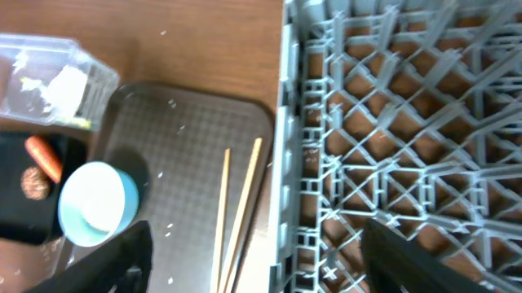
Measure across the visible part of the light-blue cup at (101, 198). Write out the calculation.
True size: about 12.6 cm
Opposite edges: (65, 235), (126, 174)
Apparent size = sqrt((126 - 65)^2 + (235 - 174)^2) = 86 px
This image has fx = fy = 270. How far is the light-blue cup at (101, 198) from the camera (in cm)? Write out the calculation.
Distance from the camera = focal length * true size / apparent size = 270 * 12.6 / 86 = 39.6 cm
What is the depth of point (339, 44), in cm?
33.6
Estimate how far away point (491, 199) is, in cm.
28.4
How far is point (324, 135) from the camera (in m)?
0.342
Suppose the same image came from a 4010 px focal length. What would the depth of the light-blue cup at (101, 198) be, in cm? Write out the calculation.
Distance from the camera = focal length * true size / apparent size = 4010 * 12.6 / 86 = 587.5 cm
